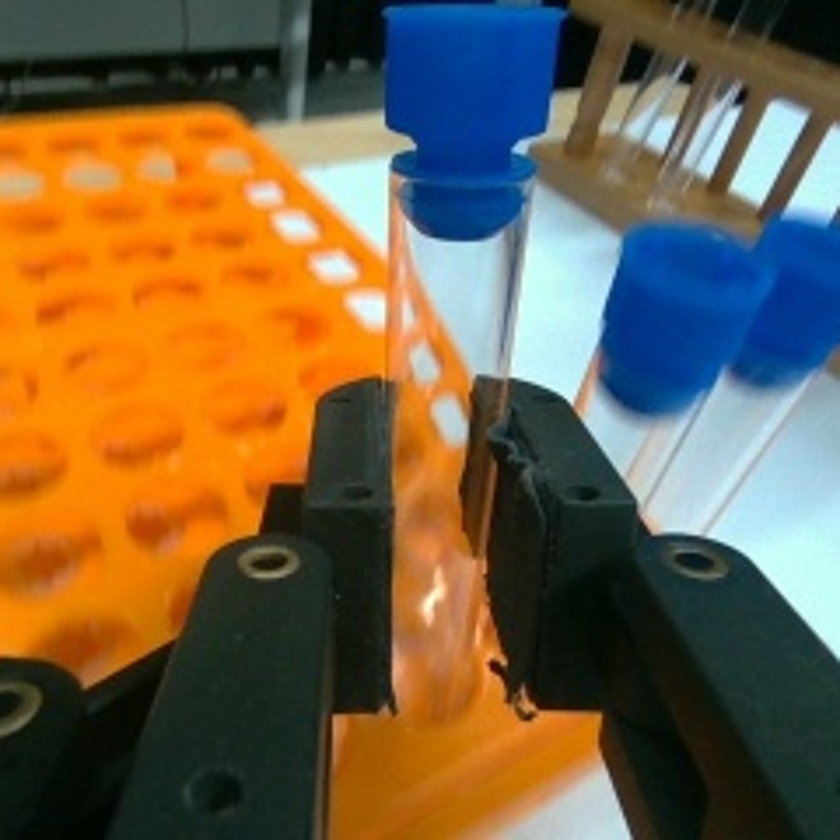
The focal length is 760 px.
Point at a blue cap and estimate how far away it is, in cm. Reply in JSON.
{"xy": [691, 285], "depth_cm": 8.1}
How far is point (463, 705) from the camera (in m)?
0.108
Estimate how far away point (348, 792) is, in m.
0.104
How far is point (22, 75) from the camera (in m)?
1.879
